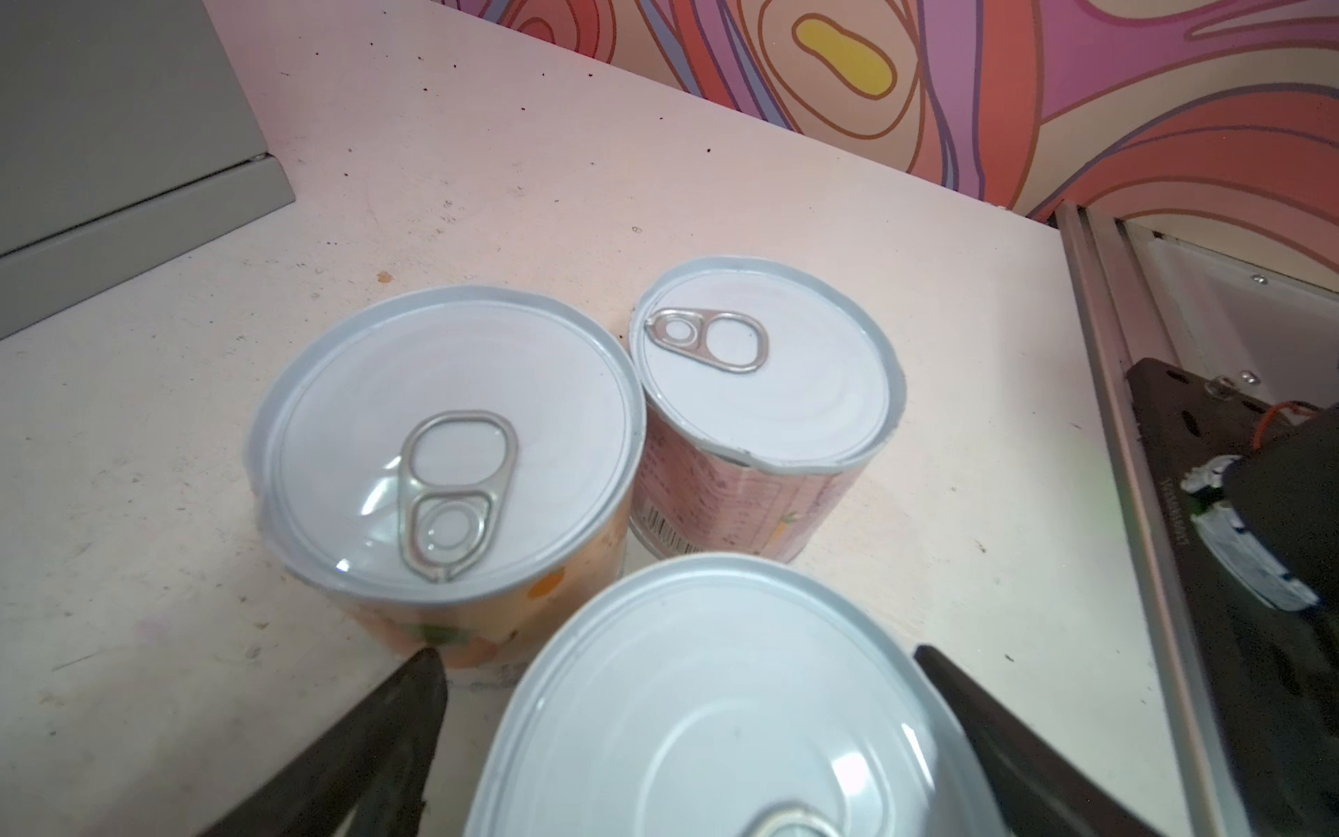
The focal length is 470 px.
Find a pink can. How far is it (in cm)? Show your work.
Pixel: (769, 373)
Endpoints: (650, 409), (903, 409)
Apparent size = 903 - 650 = 253 px
Physical size ≈ 6.4 cm
Depth = focal length * physical size / apparent size = 470 * 6.4 / 253 = 11.9 cm
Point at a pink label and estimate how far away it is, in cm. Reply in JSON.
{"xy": [708, 503], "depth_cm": 11.5}
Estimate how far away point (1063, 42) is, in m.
0.34
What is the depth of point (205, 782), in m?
0.10
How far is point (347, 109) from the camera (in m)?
0.29
